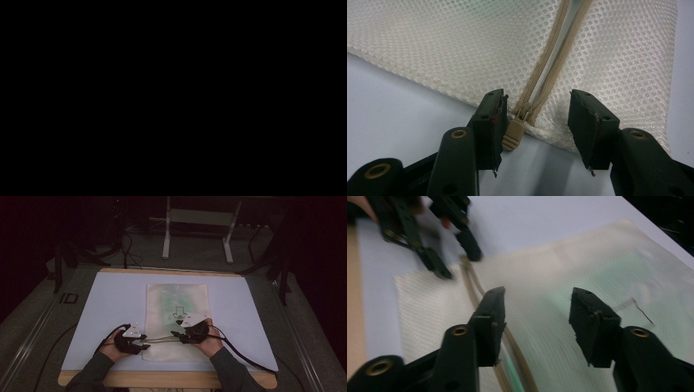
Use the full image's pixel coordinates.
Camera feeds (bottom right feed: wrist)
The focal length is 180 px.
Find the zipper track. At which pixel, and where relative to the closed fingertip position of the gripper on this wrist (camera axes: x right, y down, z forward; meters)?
[511,352], offset (-0.018, 0.051, 0.062)

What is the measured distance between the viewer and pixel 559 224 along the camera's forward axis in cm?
30.8

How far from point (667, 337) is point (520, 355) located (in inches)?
6.64

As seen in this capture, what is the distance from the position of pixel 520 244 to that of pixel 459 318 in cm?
14.7

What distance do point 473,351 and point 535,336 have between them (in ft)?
0.431

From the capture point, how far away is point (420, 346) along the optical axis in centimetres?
16.6

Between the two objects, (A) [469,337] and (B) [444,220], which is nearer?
(A) [469,337]

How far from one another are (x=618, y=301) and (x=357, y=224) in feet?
1.165

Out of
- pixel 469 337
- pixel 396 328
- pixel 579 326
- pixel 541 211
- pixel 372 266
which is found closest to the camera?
pixel 469 337

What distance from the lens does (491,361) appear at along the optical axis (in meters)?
0.080

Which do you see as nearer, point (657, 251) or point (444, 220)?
point (444, 220)

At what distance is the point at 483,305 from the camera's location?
8.5 centimetres

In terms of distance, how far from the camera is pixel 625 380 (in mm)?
64

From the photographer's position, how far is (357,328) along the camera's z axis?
17.2 centimetres

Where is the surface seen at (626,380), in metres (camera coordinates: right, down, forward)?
(0.038, 0.031, 0.063)

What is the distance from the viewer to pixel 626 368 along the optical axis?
6.5 cm

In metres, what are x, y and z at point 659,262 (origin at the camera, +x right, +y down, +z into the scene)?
(0.210, -0.047, 0.266)

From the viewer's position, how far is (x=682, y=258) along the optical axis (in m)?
0.290
